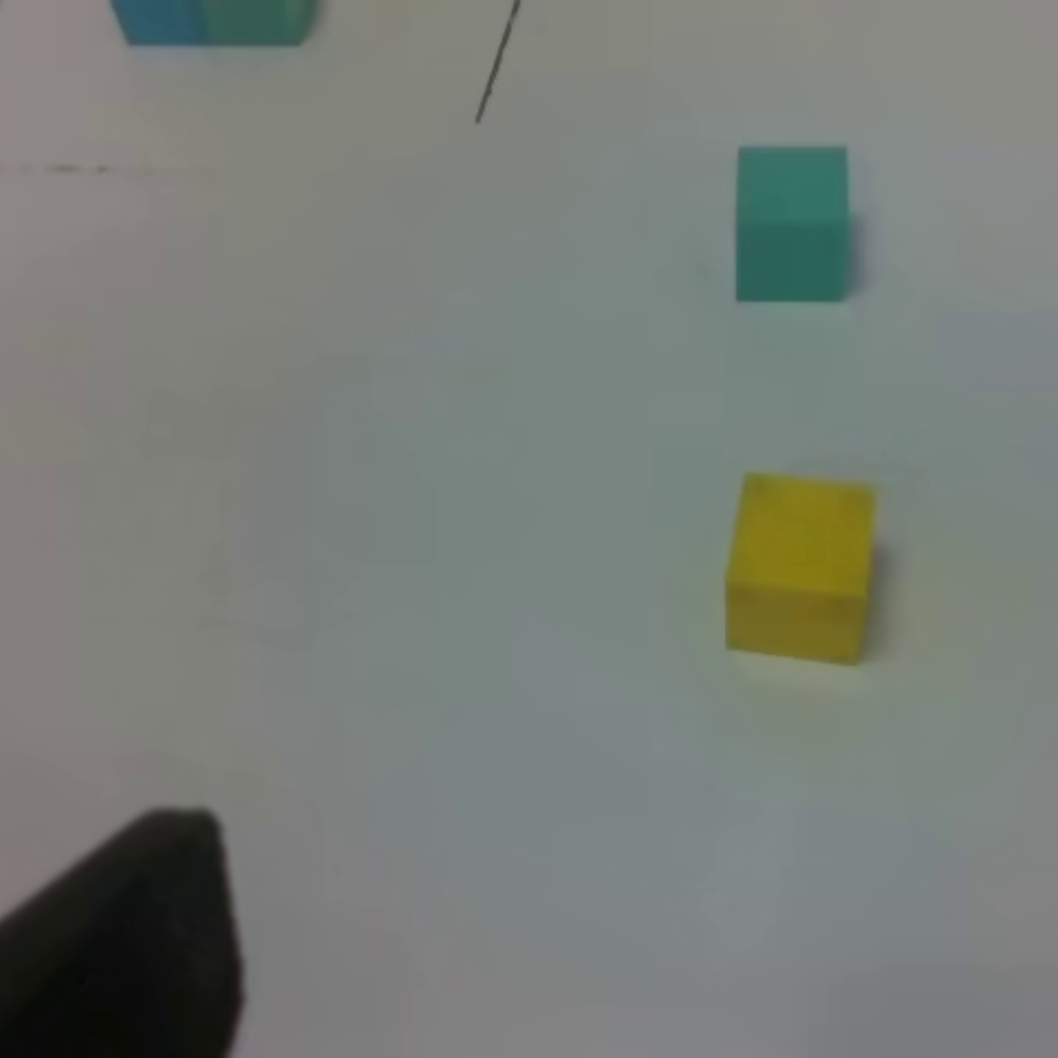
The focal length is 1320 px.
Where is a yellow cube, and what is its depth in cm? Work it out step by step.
Location: (801, 565)
Endpoints: (790, 654), (809, 479)
Size in pixels = √((809 - 790)² + (654 - 479)²) = 176 px
Real size ≈ 5.2 cm
Depth = focal length × real size / size in pixels = 1320 × 5.2 / 176 = 39.0 cm
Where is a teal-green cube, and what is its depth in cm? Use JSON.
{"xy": [790, 219], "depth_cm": 45.9}
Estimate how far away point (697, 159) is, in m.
0.546
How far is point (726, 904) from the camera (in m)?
0.347
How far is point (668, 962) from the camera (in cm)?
33.9
